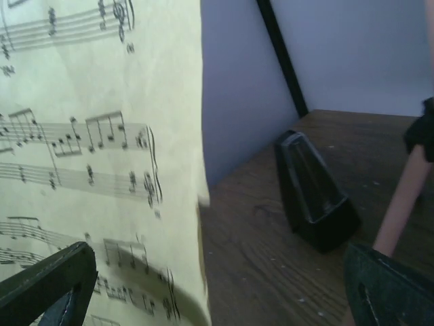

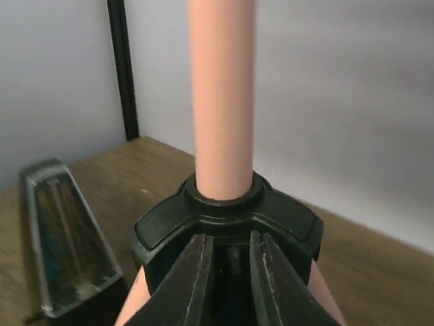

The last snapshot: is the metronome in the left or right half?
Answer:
left
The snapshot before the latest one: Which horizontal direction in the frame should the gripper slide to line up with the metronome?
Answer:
right
